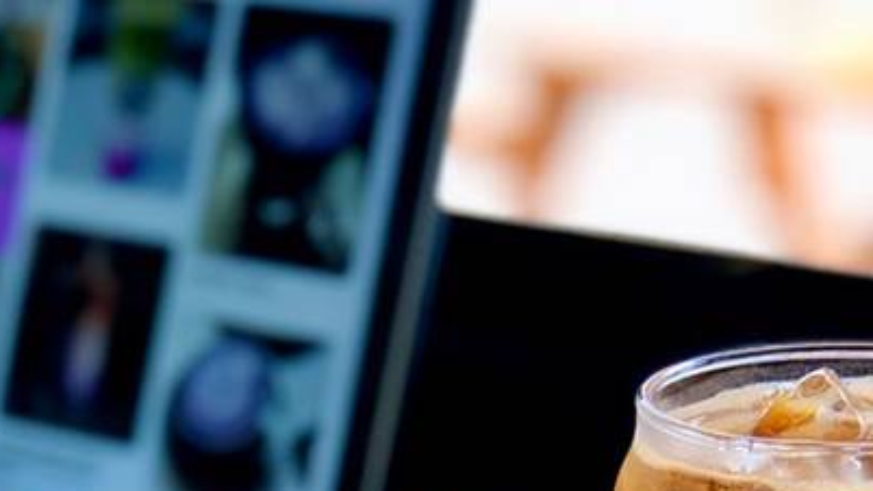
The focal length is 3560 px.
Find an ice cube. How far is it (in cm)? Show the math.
Pixel: (813, 411)
Edges: (761, 416), (856, 407)
Size in the image = √((856 - 761)² + (416 - 407)²) = 95 px
Physical size ≈ 1.4 cm
Depth = focal length × physical size / size in the image = 3560 × 1.4 / 95 = 52.5 cm
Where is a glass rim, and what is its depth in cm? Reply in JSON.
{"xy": [848, 355], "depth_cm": 54.9}
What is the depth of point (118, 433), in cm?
78.6
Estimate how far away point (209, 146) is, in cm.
78.0
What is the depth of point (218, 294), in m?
0.775
